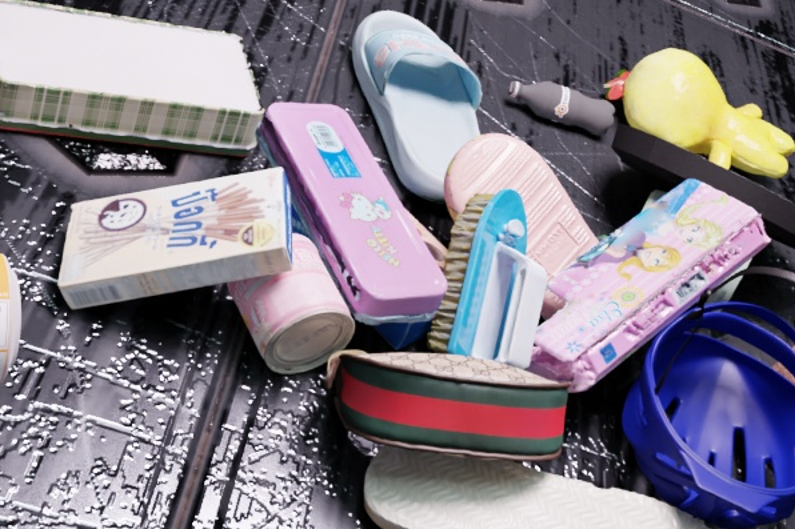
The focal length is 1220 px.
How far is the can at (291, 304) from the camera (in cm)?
84.7
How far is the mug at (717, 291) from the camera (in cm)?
111.5
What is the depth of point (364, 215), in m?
0.90
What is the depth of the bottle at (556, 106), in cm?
122.9
